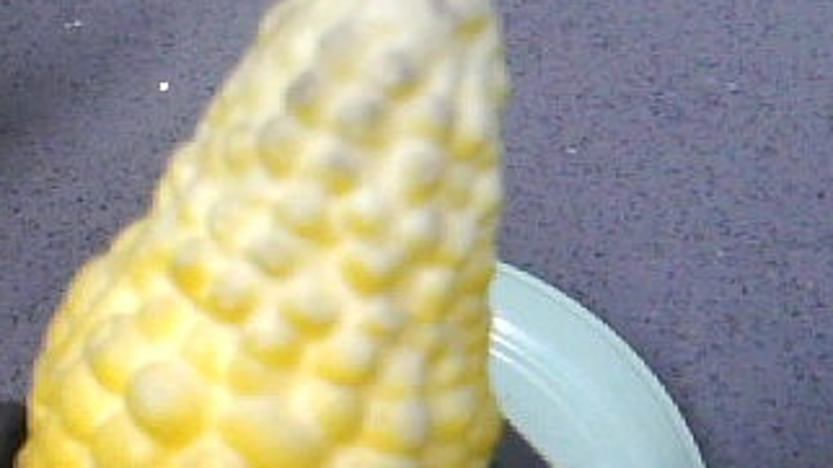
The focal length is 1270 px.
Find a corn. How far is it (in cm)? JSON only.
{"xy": [257, 453], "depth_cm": 9.1}
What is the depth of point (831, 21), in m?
0.573
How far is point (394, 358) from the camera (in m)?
0.092
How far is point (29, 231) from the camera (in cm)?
49.6
